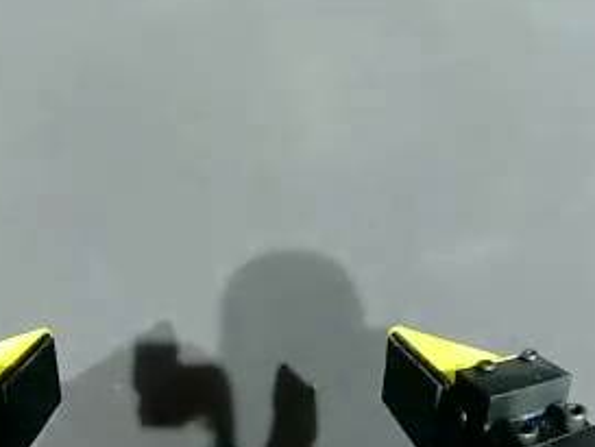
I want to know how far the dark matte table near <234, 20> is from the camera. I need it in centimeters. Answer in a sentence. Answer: I'd say 28.3 cm.
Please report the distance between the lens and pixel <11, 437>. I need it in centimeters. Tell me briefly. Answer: 7.4 cm.
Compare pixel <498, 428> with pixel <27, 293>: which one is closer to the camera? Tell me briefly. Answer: Going with pixel <498, 428>.
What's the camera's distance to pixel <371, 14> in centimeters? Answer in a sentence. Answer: It's about 30.4 cm away.
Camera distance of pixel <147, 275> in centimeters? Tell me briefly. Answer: Estimated at 22.9 cm.
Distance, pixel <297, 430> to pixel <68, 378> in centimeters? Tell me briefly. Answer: Close to 11.9 cm.
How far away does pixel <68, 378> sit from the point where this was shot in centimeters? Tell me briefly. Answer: 20.7 cm.
